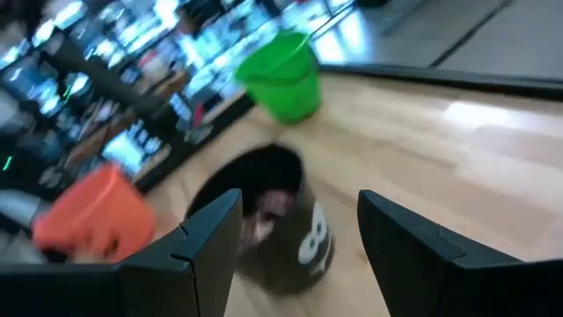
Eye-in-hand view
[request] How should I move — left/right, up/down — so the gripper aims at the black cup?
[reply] The horizontal and vertical correction to target the black cup is 0.5cm to the left and 13.3cm down.
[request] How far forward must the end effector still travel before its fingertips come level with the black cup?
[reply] To be level with the black cup, the gripper must still advance 12.0cm.
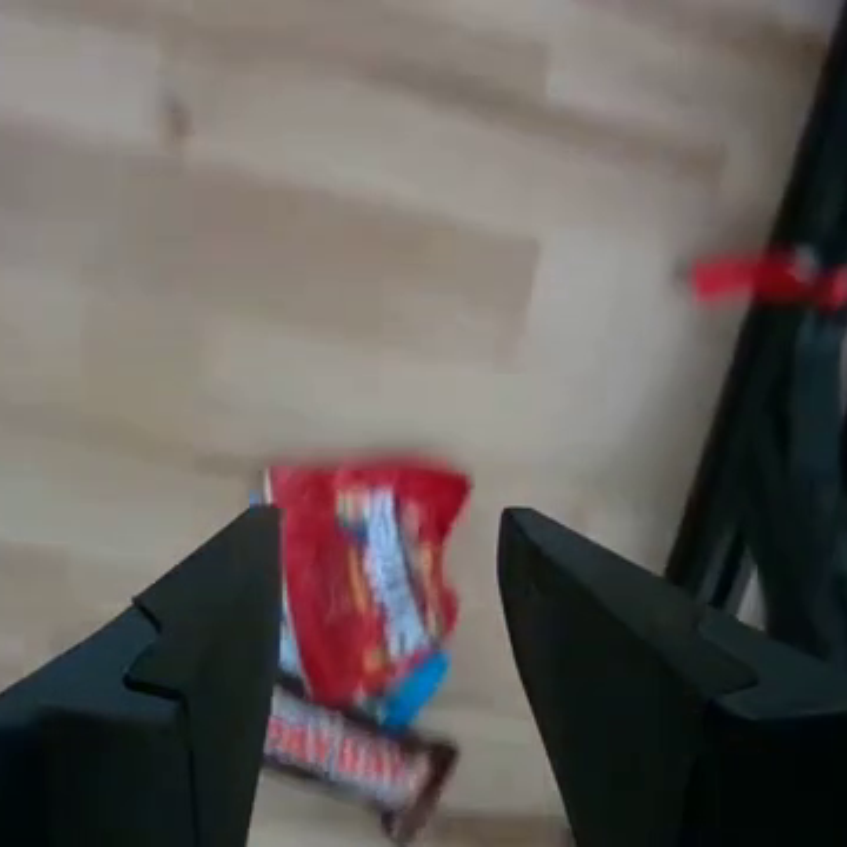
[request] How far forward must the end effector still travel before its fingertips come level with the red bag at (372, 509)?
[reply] To be level with the red bag, the gripper must still advance 13.5cm.
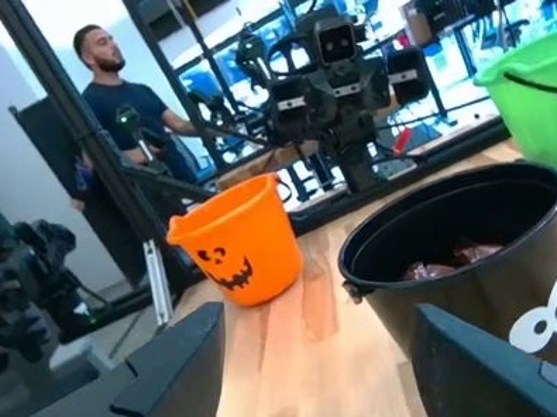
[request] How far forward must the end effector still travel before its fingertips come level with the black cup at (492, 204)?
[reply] To be level with the black cup, the gripper must still advance 22.9cm.
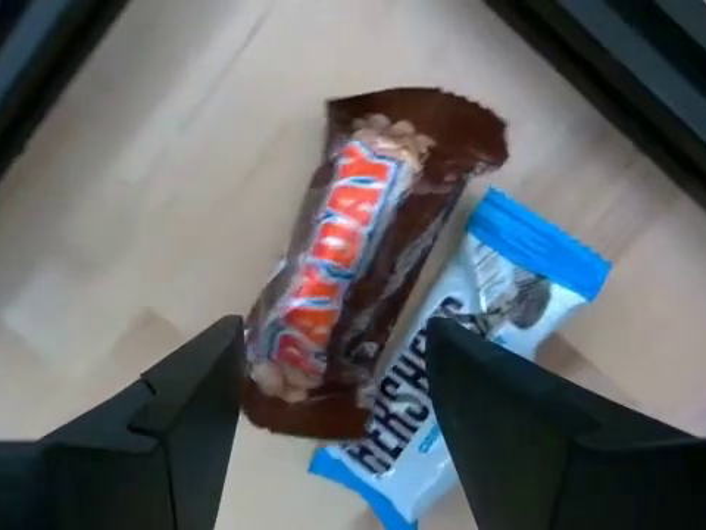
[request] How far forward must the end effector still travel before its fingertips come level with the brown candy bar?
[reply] To be level with the brown candy bar, the gripper must still advance 1.2cm.
